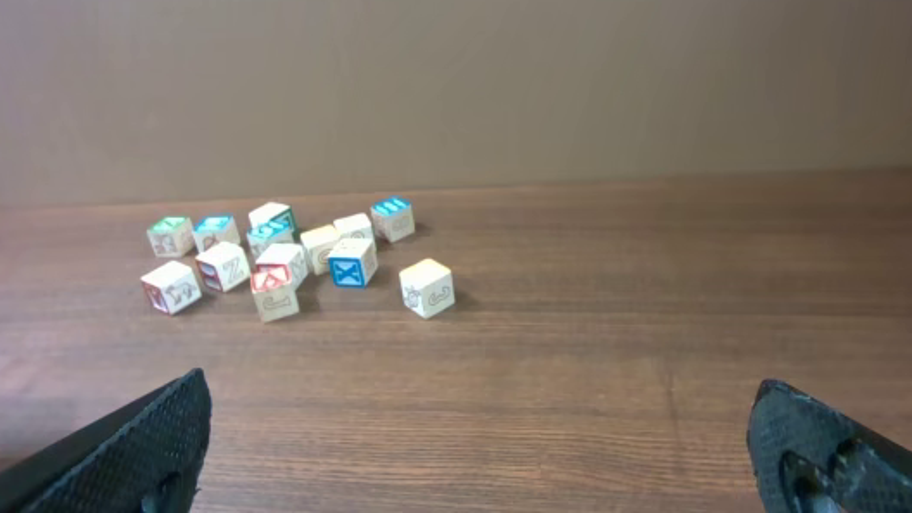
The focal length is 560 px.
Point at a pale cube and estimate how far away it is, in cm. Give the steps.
Location: (353, 259)
Edge pixels: (329, 263), (377, 263)
Apparent size = 377 − 329 = 48 px
True size ≈ 3.9 cm
Depth = focal length × true size / apparent size = 560 × 3.9 / 48 = 45.5 cm
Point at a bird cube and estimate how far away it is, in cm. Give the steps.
Location: (221, 261)
Edge pixels: (213, 246), (234, 287)
Apparent size = √((234 − 213)² + (287 − 246)²) = 46 px
True size ≈ 4.0 cm
Depth = focal length × true size / apparent size = 560 × 4.0 / 46 = 48.7 cm
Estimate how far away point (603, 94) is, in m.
0.58
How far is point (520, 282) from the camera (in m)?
0.45
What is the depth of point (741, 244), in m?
0.47
